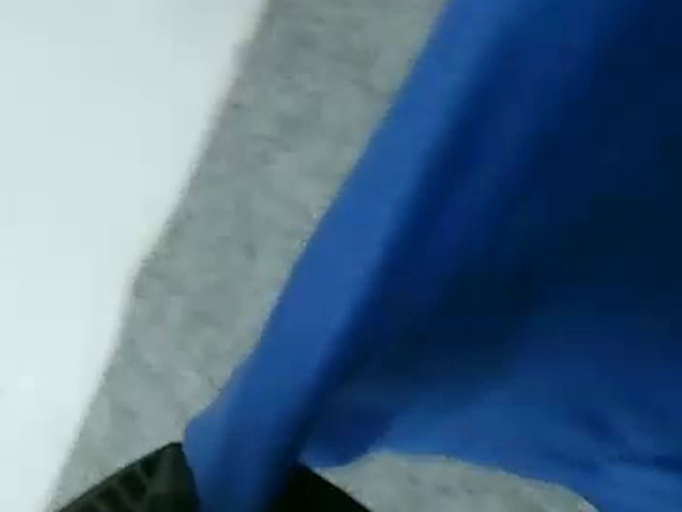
Input: In this picture, how far from the camera is point (529, 507)?
(A) 25.0 cm (B) 11.8 cm (C) 5.5 cm
Output: A
Input: In this picture, how far from the camera is point (161, 97)?
(A) 224.5 cm (B) 34.8 cm (C) 120.6 cm (D) 64.8 cm
Output: B
Input: In this picture, how far from the camera is point (114, 51)?
(A) 32.7 cm (B) 69.6 cm (C) 315.4 cm (D) 148.1 cm
Output: A
